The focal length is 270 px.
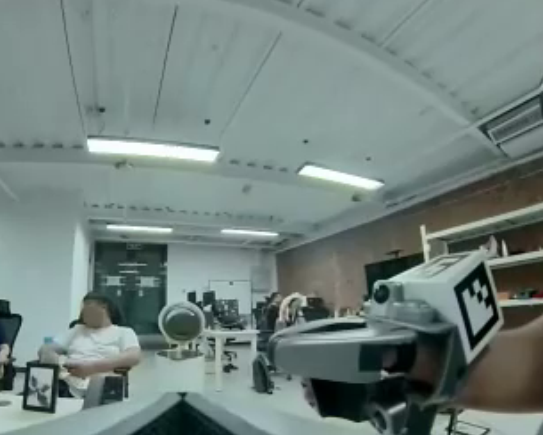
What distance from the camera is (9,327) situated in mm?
1398

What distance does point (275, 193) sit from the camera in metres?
4.497

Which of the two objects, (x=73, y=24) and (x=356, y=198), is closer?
(x=73, y=24)

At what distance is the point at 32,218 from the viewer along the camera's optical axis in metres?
2.977

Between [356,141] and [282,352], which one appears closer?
[282,352]

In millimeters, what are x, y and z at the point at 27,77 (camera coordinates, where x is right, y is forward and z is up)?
(-1829, 1500, 1261)

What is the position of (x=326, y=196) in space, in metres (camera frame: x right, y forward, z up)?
(0.920, 4.698, 0.345)

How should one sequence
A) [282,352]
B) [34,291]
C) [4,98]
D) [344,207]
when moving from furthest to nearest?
[344,207] > [34,291] > [4,98] > [282,352]

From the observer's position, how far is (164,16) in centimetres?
151.2

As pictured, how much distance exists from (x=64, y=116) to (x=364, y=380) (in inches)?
116.62

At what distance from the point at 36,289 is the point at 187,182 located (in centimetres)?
279.2

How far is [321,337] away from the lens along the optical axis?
192 millimetres

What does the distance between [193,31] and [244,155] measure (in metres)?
1.791

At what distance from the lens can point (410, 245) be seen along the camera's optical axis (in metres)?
4.211

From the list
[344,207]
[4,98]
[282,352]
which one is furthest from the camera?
[344,207]

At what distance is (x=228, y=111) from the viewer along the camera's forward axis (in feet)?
8.399

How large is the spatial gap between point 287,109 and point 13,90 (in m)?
2.513

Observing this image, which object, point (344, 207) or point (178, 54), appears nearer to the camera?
point (178, 54)

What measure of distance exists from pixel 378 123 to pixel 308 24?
5.371ft

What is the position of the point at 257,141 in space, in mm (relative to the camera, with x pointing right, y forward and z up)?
(-140, 3123, 866)

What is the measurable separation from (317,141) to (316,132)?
19.2 cm

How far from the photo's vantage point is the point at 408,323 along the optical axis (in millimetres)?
207

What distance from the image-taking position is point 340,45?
175.9 centimetres
